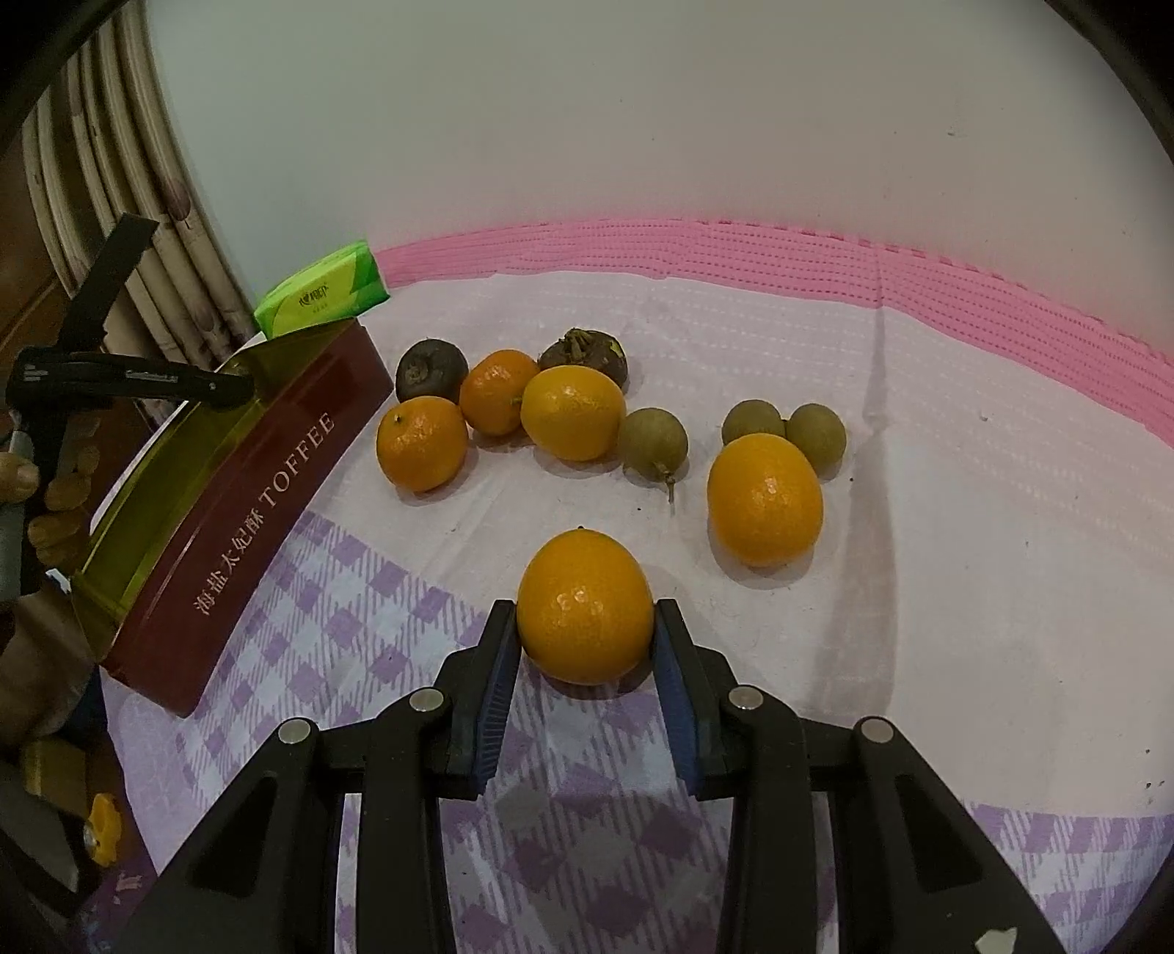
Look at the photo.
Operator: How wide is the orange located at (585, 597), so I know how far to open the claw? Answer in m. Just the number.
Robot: 0.032
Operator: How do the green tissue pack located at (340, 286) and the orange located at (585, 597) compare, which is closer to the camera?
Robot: orange
